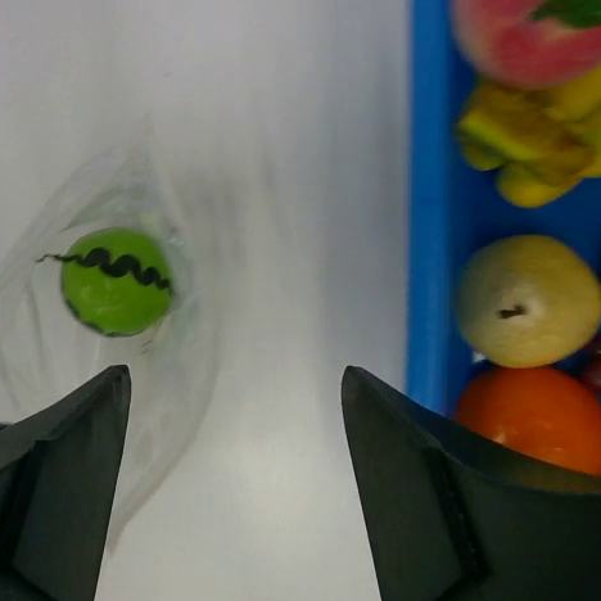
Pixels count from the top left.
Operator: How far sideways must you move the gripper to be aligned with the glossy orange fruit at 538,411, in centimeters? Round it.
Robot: 17 cm to the right
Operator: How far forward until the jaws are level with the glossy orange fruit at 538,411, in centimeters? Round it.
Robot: Approximately 6 cm
